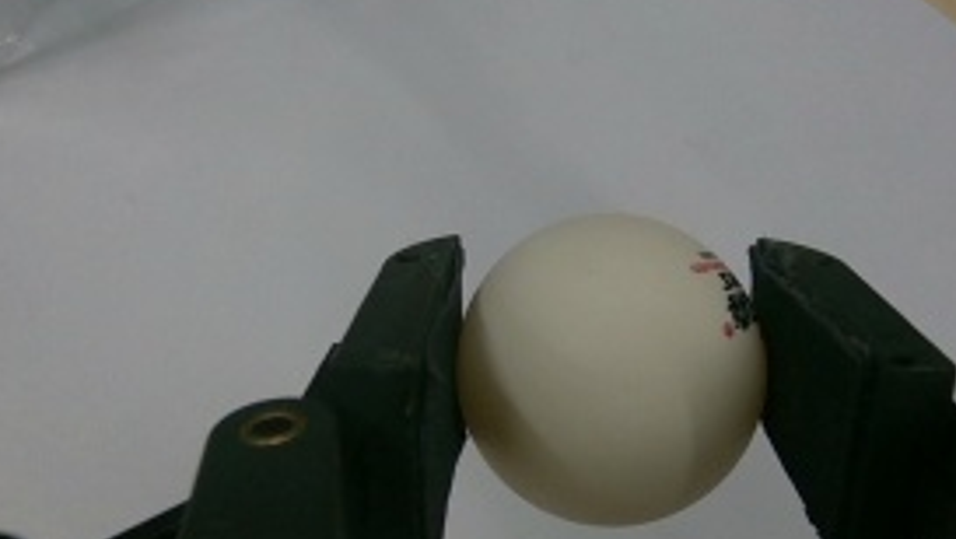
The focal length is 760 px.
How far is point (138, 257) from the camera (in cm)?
23.3
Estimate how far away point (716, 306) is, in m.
0.091
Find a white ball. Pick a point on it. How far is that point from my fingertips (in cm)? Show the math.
Where the fingertips would meet: at (604, 312), depth ≈ 11.2 cm
White ball: at (611, 365), depth ≈ 8.5 cm
Forward = object depth − fingertip depth = 8.5 − 11.2 = -2.7 cm
Right of the fingertips ≈ -0.1 cm
Down from the fingertips ≈ 0.4 cm
Straight-line distance = √(forward² + right² + down²) = √((-2.7)² + (-0.1)² + 0.4²) = 2.7 cm
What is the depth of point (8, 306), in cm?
22.2
